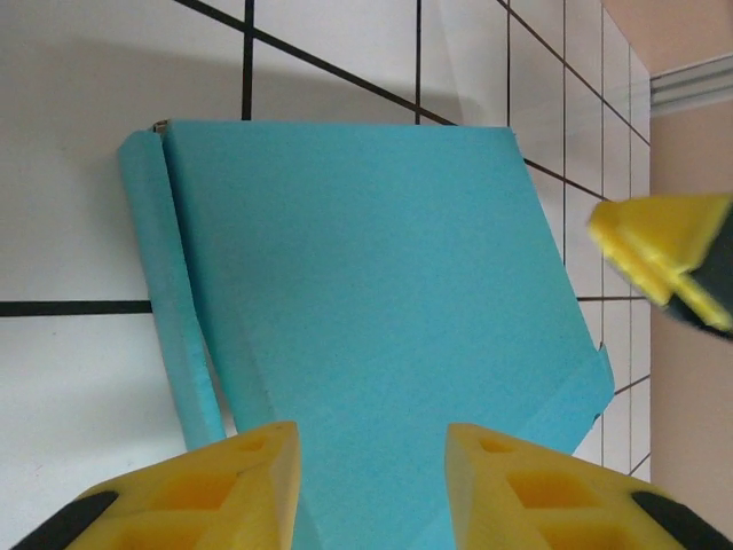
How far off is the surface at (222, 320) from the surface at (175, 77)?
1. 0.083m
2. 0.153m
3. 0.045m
1
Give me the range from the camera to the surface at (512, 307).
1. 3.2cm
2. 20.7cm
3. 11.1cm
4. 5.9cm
2
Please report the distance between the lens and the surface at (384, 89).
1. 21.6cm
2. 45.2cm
1
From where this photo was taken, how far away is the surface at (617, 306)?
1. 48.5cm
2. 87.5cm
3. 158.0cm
1
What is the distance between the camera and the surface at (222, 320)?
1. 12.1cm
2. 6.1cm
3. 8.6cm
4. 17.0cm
1
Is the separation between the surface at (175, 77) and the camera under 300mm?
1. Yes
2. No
1
